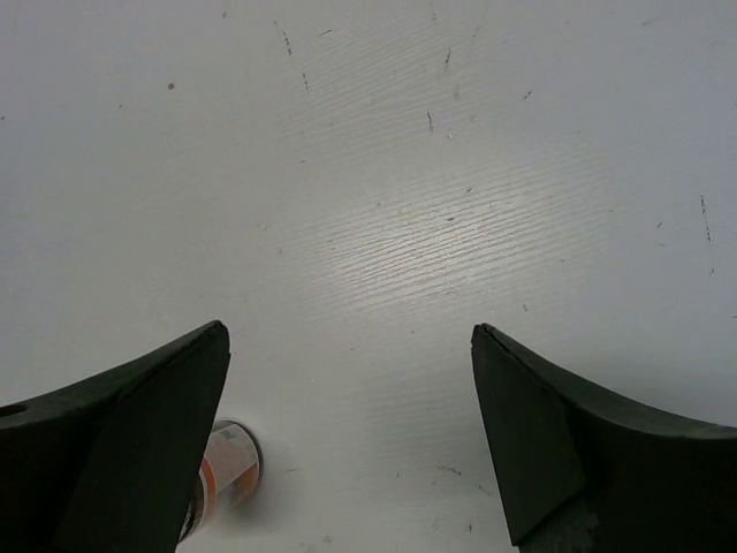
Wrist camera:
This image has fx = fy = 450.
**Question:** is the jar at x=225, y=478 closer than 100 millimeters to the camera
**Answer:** no

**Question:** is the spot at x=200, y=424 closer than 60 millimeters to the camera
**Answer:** no

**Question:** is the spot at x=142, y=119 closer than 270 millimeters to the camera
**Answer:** no

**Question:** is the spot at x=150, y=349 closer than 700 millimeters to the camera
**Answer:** yes

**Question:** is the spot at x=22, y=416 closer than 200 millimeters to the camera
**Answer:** yes

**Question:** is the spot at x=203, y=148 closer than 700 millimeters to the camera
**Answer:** yes

